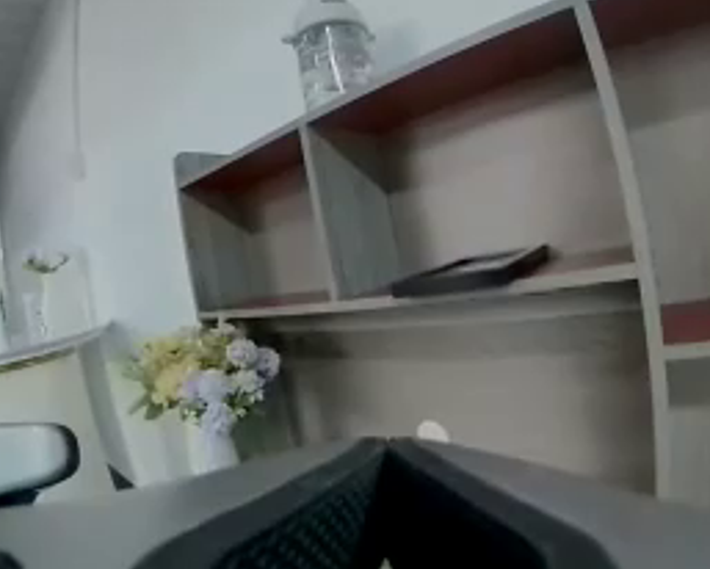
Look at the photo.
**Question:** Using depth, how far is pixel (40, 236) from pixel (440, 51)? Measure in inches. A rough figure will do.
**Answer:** around 97 in

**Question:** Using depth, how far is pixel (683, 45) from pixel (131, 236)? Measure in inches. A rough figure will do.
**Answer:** around 51 in

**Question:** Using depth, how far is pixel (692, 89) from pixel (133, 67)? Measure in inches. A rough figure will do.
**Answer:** around 50 in

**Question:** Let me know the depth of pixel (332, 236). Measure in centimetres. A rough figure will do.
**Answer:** around 46 cm

